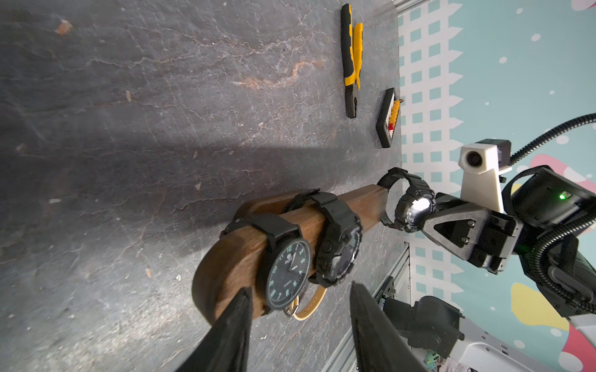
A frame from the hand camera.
Q: In tool terms, how much left/right and up/down until the tool tip points at the beige watch @ (x=301, y=315)? In cm, please. Use a full sentence.
A: Relative to where the gripper currently aims, the beige watch @ (x=301, y=315) lies 0.1 centimeters to the right and 16.2 centimeters down.
Q: If I wanted my jaws lined up with the black watch @ (x=417, y=205), how far would I slide sideways? In cm, please. Use a full sentence.
A: The side offset from the fingertips to the black watch @ (x=417, y=205) works out to 14.4 centimeters to the right.
Q: How far to go forward till I'm level with the beige watch @ (x=301, y=315)? In cm, please. Use a full sentence.
A: Depth-wise, along the approach, the beige watch @ (x=301, y=315) lies in front of the fingers by 9.3 centimeters.
